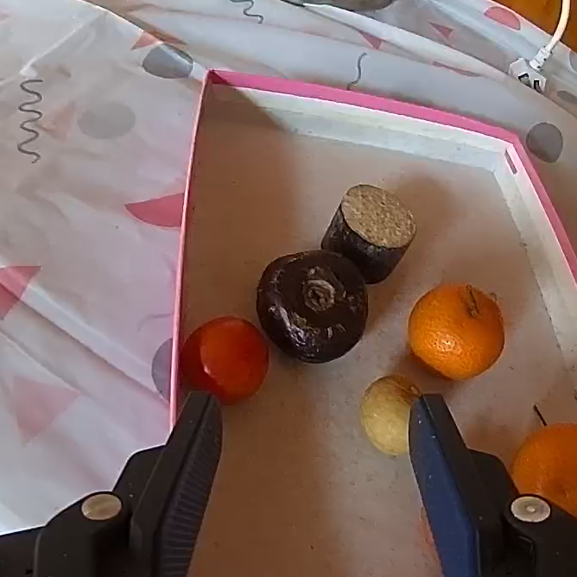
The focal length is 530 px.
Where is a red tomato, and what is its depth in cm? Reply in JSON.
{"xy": [223, 359], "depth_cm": 16.4}
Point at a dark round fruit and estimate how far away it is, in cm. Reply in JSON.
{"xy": [309, 297], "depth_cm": 19.0}
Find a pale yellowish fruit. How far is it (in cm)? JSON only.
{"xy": [386, 406], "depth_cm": 17.3}
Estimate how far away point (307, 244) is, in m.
0.235
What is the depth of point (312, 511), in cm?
16.5
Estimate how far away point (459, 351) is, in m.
0.190
